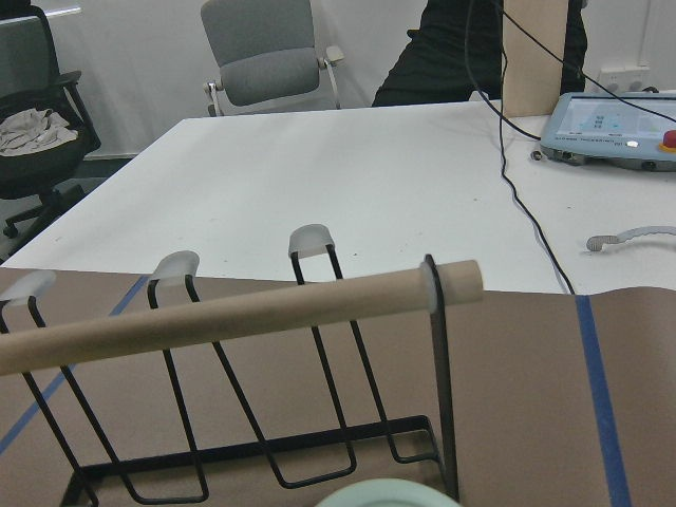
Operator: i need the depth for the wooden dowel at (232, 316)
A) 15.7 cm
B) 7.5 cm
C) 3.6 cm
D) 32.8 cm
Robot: A) 15.7 cm
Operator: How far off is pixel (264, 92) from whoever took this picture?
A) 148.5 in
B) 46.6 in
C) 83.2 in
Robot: C) 83.2 in
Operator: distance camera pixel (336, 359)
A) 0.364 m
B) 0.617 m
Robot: A) 0.364 m
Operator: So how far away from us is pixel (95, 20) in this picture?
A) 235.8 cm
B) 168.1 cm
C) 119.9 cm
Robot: A) 235.8 cm
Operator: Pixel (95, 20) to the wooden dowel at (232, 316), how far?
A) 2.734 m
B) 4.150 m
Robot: A) 2.734 m
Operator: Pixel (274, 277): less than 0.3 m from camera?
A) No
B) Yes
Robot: A) No
